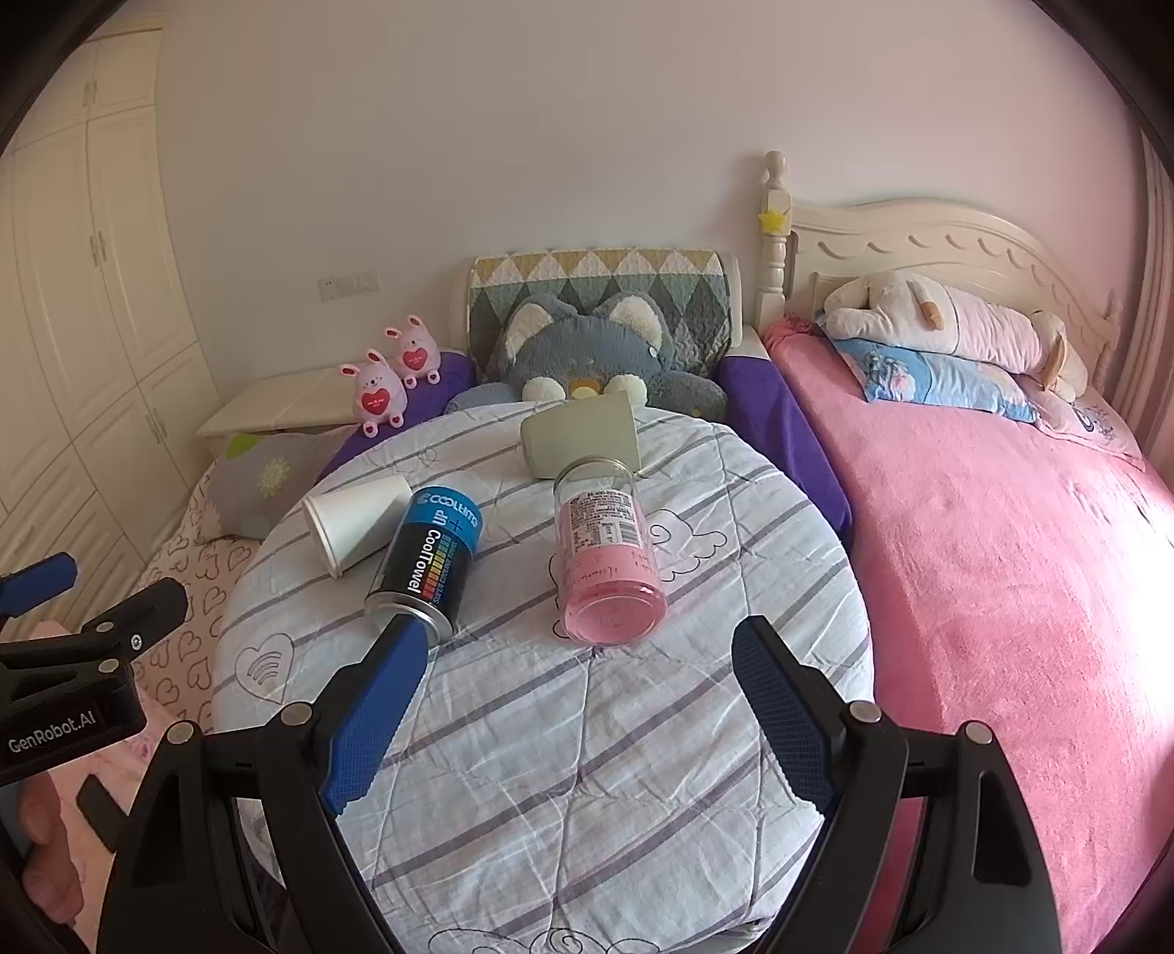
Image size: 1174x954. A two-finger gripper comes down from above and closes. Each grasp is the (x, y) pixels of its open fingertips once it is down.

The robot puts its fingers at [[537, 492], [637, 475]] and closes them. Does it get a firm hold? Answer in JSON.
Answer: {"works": false, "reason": "slips"}

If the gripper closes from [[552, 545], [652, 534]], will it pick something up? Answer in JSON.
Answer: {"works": true}

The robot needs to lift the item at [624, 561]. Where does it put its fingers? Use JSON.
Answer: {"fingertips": [[546, 547], [658, 533]]}

